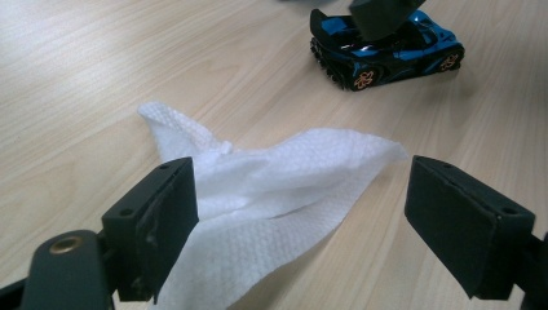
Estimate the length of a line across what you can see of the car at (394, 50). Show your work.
Real size ≈ 13.0 cm
Edges: (311, 50), (462, 51)
Apparent size = √((462 - 311)² + (51 - 50)²) = 151 px
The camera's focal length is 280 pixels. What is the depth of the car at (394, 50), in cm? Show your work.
Distance = focal length × real size / apparent size = 280 × 13.0 / 151 = 24.1 cm
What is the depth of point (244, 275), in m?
0.10
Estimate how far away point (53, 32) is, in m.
0.23
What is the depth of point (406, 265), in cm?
14.8
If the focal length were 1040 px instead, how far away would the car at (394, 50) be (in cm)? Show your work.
Distance = focal length × real size / apparent size = 1040 × 13.0 / 151 = 89.5 cm
